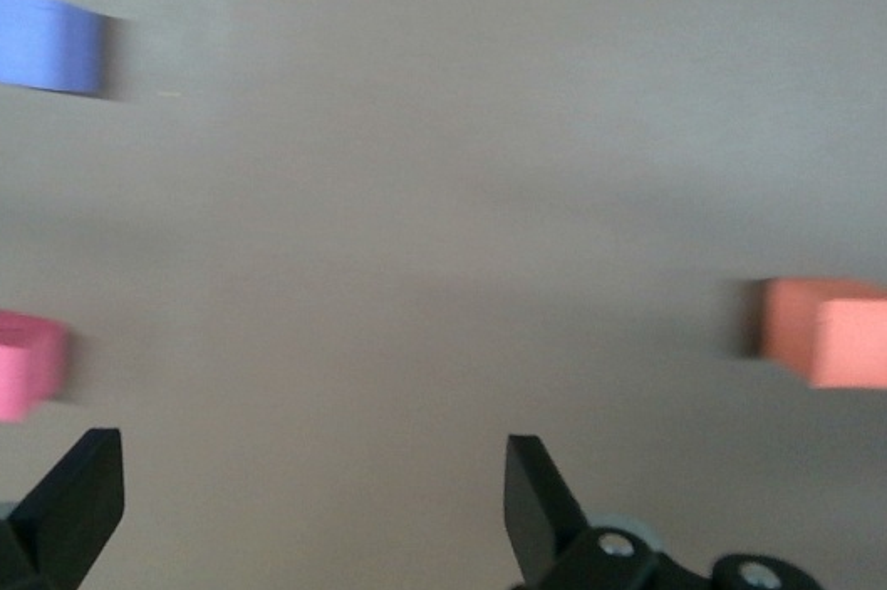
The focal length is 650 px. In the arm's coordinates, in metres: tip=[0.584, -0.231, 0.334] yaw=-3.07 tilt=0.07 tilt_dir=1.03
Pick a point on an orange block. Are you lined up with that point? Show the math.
Orange block: at (825, 326)
Going straight down, the gripper lands at: (360, 242)
Gap right in the picture ≈ 0.318 m
Gap up in the picture ≈ -0.053 m
Picture right, in the arm's axes = (cos(yaw), sin(yaw)) = (cos(-3.07), sin(-3.07)) = (-0.997, -0.072)
Picture up, in the arm's axes = (-sin(yaw), cos(yaw)) = (0.072, -0.997)
Move = gap right × picture right + gap up × picture up = 0.318 × (-0.997, -0.072) + (-0.053) × (0.072, -0.997) = (-0.321, 0.030) m
Goal = tip + move = (0.584, -0.231) + (-0.321, 0.030) = (0.263, -0.201) m
Distance to move = √((-0.321)² + 0.030²) = 0.322 m
Lined up (within 0.02 m)? 0.322 ≥ 0.02, so no
